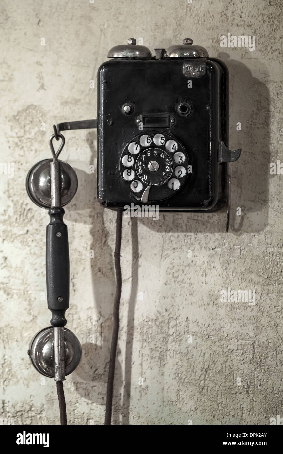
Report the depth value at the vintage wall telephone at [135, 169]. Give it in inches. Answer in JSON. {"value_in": 27.2}
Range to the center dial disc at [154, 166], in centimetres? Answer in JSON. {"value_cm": 68.8}
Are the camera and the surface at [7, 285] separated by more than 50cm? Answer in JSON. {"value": true}
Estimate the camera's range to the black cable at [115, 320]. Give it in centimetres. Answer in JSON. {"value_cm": 76.8}
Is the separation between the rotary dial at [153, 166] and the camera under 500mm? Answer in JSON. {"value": false}
